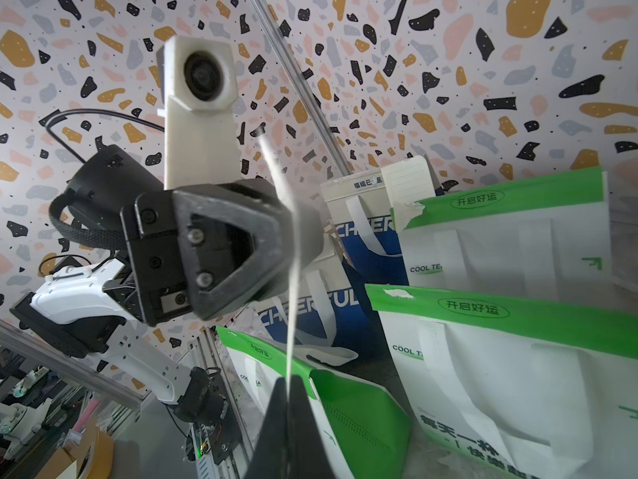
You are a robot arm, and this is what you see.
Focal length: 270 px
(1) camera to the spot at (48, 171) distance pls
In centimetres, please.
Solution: I'd say 57.8 centimetres.
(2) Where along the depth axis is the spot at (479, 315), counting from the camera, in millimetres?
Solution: Depth: 244 millimetres.
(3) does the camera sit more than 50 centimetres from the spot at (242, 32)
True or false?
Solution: true
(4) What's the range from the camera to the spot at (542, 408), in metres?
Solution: It's about 0.243 metres away.
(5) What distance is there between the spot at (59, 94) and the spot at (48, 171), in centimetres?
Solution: About 17.0 centimetres, straight-line.
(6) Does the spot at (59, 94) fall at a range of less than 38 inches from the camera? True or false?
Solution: true
